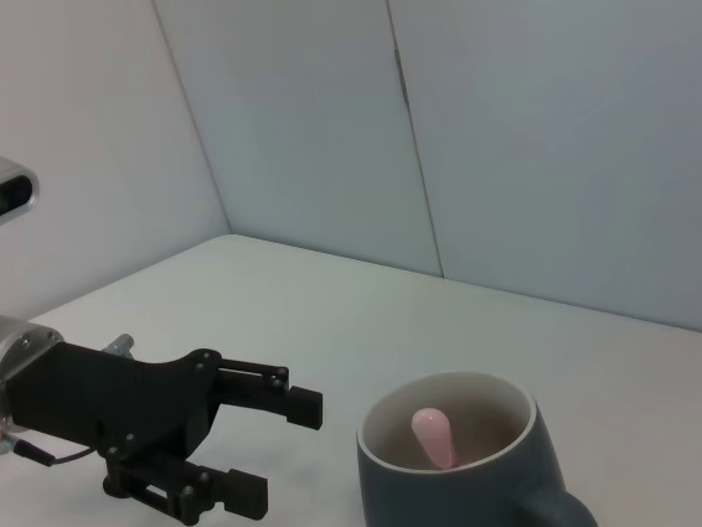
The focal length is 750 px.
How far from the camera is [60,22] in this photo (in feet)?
2.704

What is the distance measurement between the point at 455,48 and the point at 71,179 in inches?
19.74

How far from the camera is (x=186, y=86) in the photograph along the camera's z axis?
2.960 feet

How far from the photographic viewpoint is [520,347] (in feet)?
1.753

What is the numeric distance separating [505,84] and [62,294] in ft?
1.906

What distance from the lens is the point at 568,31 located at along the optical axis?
0.476 meters

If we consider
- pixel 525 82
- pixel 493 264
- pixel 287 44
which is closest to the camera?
pixel 525 82

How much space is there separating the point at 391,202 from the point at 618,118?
10.07 inches

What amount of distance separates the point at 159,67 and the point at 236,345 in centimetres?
41.2

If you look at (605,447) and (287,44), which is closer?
(605,447)

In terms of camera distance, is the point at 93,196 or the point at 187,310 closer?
the point at 187,310

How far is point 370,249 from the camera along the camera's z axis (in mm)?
753

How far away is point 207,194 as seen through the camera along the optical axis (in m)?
0.963

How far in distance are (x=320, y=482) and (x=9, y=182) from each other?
238 mm

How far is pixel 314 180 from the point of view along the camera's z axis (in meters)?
0.777

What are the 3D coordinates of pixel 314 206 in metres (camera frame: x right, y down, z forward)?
(-0.039, -0.061, 0.799)

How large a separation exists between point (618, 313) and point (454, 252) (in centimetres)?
15.7

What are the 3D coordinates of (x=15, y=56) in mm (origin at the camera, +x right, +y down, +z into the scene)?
(-354, -218, 804)

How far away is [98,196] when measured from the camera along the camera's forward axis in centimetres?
88.0

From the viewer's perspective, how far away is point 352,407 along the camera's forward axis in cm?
51.2

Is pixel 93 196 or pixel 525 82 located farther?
pixel 93 196

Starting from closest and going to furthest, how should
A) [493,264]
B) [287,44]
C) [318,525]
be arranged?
[318,525], [493,264], [287,44]

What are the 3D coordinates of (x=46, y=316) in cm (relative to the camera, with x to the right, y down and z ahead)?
(-33.7, 5.9, 83.7)
